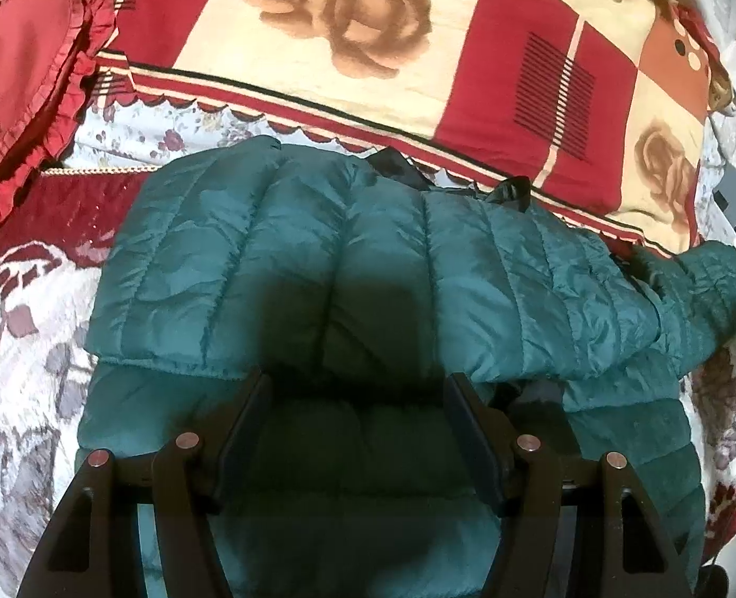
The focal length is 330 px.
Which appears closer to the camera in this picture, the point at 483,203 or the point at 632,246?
the point at 483,203

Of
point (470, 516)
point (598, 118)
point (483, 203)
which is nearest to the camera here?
point (470, 516)

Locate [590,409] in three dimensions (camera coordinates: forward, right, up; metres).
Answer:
(0.167, 0.144, -0.070)

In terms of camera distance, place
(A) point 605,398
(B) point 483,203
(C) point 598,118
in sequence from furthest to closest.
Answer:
(C) point 598,118 → (B) point 483,203 → (A) point 605,398

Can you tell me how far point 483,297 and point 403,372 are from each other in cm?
5.9

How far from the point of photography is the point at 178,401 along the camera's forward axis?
11.9cm

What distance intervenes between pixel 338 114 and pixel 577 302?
0.856 feet

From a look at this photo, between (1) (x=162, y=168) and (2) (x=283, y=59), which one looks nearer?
(1) (x=162, y=168)

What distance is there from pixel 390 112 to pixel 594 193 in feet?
0.939

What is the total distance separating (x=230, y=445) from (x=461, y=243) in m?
0.164

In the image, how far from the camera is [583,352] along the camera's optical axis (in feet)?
0.573

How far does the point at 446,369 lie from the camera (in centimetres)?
14.9

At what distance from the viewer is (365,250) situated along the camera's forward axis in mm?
173

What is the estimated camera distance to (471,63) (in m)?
0.270

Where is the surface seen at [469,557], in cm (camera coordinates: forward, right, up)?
(10.2, 4.4, -10.9)

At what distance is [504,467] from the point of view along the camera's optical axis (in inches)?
2.63

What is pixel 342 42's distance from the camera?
249mm

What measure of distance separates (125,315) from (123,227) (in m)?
0.068

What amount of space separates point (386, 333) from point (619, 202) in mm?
430

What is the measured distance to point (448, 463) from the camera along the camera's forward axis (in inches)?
5.06

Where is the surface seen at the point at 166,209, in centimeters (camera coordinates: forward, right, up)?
(16.3, -11.8, 5.4)

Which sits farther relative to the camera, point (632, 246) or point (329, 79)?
point (632, 246)

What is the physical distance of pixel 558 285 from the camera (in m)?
0.196
